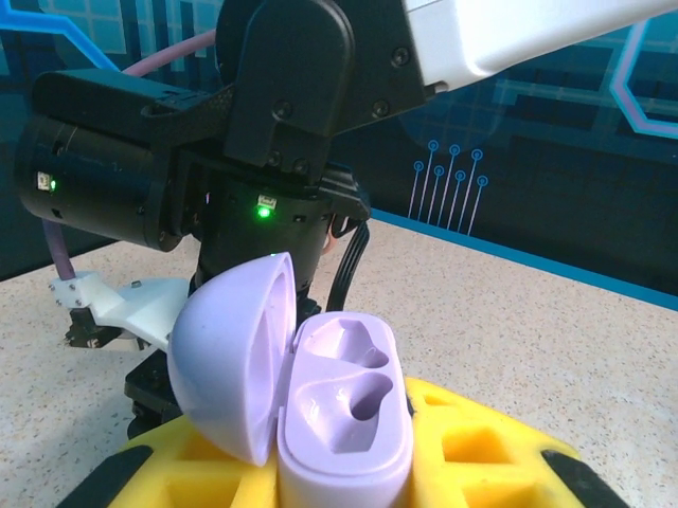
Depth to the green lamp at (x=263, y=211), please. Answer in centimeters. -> 16.3cm from the camera.
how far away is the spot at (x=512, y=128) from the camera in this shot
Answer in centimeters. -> The depth is 61.6cm.
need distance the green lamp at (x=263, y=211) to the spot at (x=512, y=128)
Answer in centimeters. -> ~56.5cm
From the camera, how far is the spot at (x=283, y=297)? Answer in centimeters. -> Close to 8.4cm.
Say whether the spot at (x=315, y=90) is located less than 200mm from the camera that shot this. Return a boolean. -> True
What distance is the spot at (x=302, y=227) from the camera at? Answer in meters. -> 0.171m or so.
